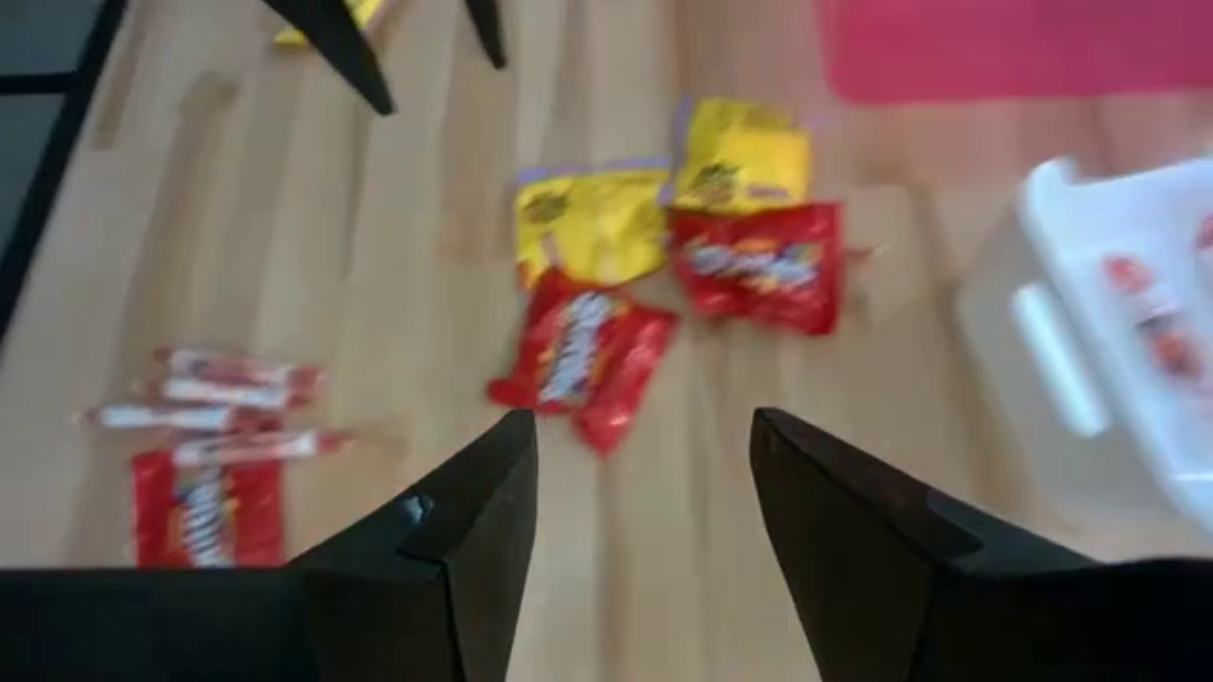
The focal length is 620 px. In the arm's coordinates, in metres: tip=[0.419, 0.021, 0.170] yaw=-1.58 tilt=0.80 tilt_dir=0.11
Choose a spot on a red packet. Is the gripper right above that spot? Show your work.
Red packet: at (209, 510)
Going straight down, the gripper lands at: (676, 549)
Error right in the image: about -0.211 m
Error up in the image: about 0.016 m
Image right, in the arm's axes = (cos(yaw), sin(yaw)) = (cos(-1.58), sin(-1.58)) = (-0.009, -1.000)
Image up, in the arm's axes = (-sin(yaw), cos(yaw)) = (1.000, -0.009)
Move = error right * image right + error up * image up = -0.211 * (-0.009, -1.000) + 0.016 * (1.000, -0.009) = (0.018, 0.211) m
Goal = tip + move = (0.419, 0.021) + (0.018, 0.211) = (0.437, 0.232) m
Length of the move = sqrt(0.018^2 + 0.211^2) = 0.212 m
Lined up (within 0.02 m)? 0.212 >= 0.02, so no
